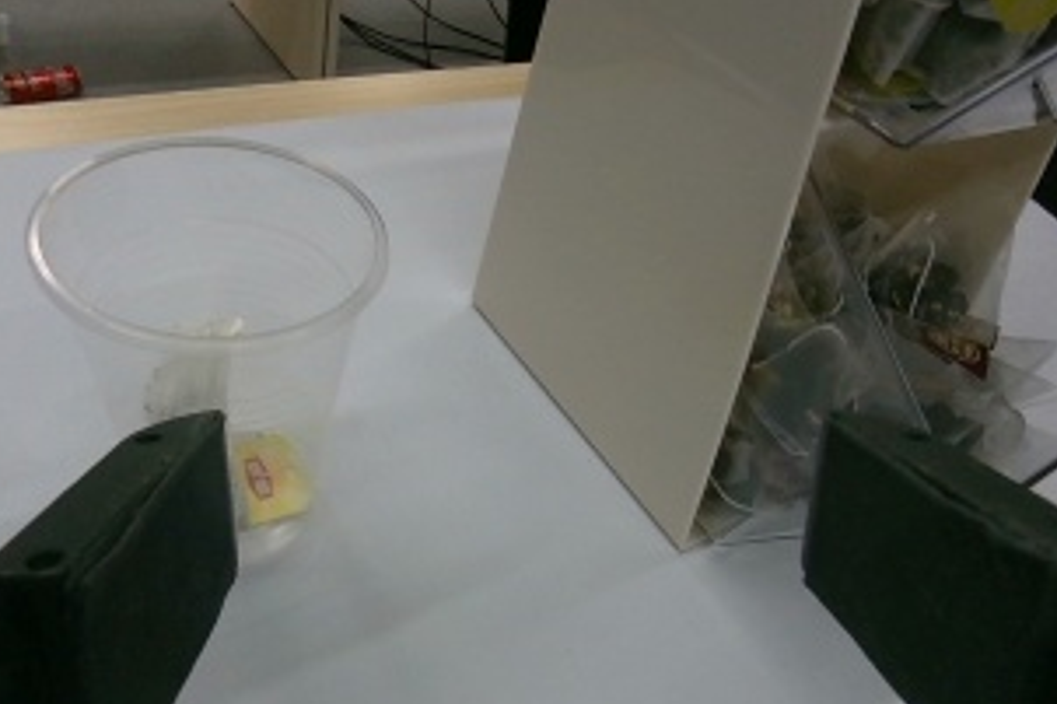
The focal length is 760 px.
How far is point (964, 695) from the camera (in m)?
0.07
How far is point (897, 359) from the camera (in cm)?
18.1
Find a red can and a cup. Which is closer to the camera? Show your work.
Red can: pixel (33, 85), depth ≈ 146.5 cm
Cup: pixel (208, 243), depth ≈ 18.7 cm
Compare the depths: 18.7 < 146.5
Closer: cup
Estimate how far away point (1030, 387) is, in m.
0.22
